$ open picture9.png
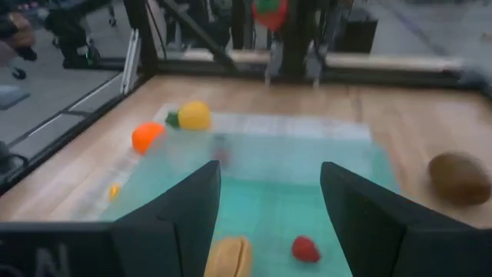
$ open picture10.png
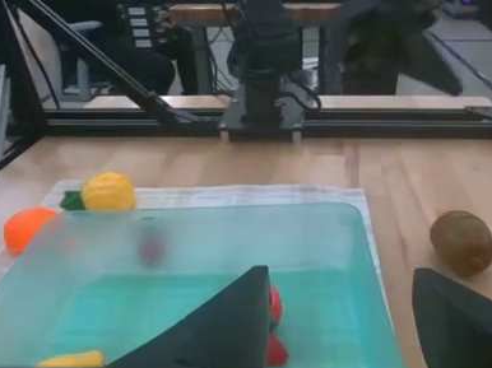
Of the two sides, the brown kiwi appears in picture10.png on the right.
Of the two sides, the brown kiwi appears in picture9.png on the right.
